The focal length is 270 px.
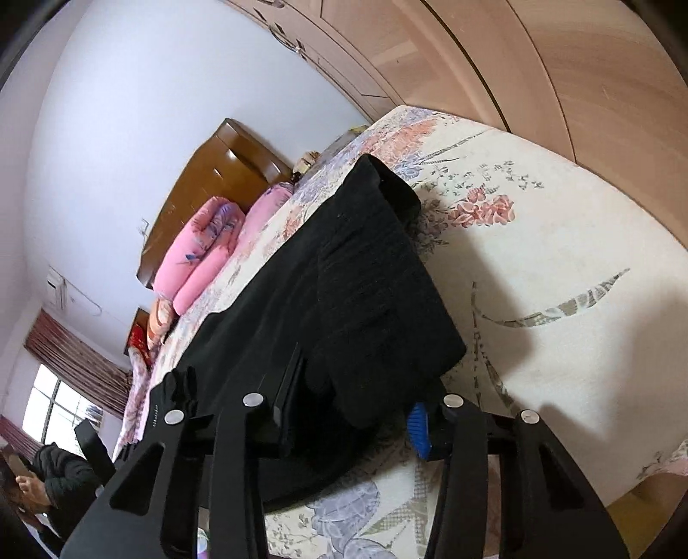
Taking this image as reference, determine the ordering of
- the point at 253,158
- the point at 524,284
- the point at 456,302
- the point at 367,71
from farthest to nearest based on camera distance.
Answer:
the point at 253,158 → the point at 367,71 → the point at 456,302 → the point at 524,284

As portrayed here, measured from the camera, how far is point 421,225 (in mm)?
184

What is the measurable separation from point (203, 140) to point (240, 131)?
31.1 cm

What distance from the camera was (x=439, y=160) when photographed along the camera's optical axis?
21.4 cm

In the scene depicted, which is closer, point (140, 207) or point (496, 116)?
point (496, 116)

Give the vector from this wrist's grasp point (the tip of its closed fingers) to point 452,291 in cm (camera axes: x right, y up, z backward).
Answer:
(5.6, 3.4, -0.5)

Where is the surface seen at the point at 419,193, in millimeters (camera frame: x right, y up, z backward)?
(61, 77, -207)

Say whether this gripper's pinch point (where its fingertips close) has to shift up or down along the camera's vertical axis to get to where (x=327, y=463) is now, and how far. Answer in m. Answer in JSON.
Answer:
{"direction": "down", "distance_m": 0.050}

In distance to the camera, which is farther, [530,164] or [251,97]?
[251,97]

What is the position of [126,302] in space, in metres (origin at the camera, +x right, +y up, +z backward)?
(-2.495, -0.180, -2.246)

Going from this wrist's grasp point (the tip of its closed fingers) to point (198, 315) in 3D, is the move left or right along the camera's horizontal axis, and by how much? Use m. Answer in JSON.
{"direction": "left", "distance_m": 0.383}

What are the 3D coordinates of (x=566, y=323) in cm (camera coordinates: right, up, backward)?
(9.1, -1.5, -8.0)

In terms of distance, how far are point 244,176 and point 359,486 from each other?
1746mm

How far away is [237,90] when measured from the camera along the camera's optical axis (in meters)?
1.25

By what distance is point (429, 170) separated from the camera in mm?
217

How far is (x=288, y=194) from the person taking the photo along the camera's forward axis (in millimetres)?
1408

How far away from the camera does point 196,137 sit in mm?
1404

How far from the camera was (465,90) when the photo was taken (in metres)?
0.18

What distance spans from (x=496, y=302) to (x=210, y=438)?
129 millimetres

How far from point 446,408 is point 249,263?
464 millimetres

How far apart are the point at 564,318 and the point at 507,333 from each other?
0.092ft

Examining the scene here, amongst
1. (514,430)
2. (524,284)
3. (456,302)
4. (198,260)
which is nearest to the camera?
(514,430)

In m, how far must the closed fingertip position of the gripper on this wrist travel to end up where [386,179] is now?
0.12

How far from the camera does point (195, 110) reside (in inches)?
50.20

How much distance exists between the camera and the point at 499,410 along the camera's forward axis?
0.277ft

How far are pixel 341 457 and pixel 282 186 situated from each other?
61.09 inches

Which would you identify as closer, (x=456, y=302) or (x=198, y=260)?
(x=456, y=302)
